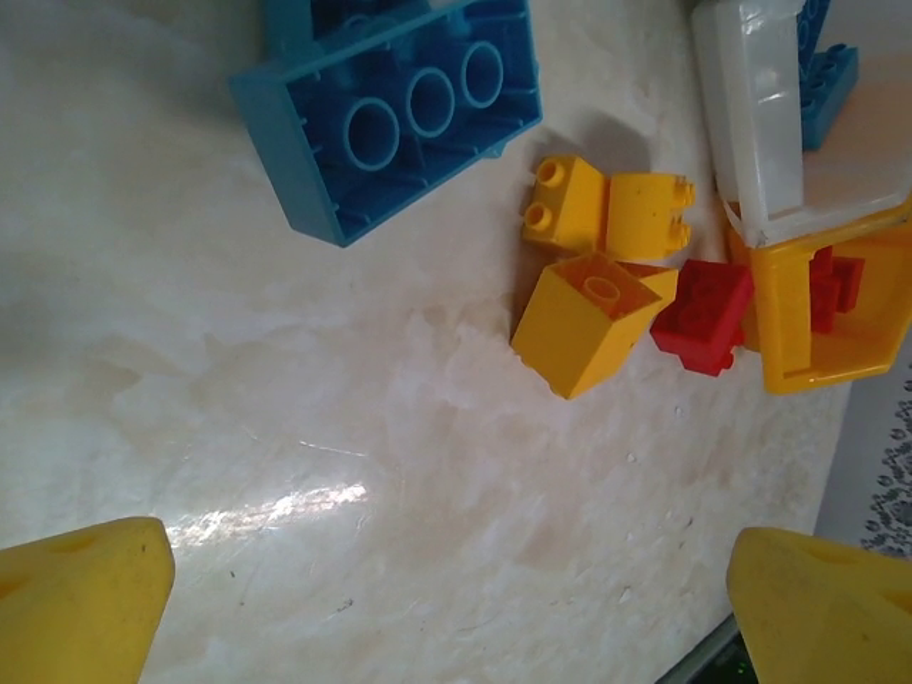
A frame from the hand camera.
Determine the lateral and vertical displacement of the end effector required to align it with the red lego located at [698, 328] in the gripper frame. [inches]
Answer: Right by 4.8 inches and down by 1.6 inches.
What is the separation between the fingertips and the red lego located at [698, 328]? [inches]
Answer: Roughly 8.7 inches.
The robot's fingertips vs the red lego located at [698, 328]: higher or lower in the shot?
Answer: Lower.
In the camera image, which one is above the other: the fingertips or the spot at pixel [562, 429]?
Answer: The spot at pixel [562, 429].
